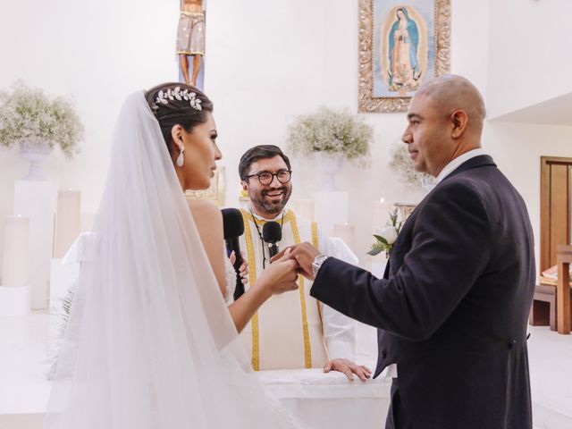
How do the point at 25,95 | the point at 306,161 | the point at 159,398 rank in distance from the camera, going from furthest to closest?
the point at 306,161 → the point at 25,95 → the point at 159,398

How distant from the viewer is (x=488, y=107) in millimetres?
8250

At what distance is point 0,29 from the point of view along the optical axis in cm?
757

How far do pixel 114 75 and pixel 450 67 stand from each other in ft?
16.4

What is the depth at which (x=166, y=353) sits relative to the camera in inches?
60.5

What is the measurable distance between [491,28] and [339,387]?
7.55 meters

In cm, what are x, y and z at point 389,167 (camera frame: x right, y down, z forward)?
(154, -70, 828)

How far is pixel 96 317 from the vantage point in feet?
5.20

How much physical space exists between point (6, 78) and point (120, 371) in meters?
7.30

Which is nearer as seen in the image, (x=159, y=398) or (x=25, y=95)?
(x=159, y=398)

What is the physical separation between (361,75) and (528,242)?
7.00 m

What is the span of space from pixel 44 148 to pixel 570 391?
629 cm

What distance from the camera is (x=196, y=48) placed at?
746 centimetres

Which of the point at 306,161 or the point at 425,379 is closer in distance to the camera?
the point at 425,379

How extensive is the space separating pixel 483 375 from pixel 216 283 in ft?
2.73

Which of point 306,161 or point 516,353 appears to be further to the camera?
point 306,161

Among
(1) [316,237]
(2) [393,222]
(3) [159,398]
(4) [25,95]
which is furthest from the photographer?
(4) [25,95]

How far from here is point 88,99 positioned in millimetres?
7797

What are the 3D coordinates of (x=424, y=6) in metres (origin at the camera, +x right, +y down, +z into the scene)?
(2.11, -3.17, 8.45)

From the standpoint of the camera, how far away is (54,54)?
7727 millimetres

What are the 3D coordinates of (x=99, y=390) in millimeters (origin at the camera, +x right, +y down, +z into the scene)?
(-510, 480, 1514)

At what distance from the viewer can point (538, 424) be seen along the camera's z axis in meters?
3.76

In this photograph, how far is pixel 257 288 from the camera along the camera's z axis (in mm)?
1918
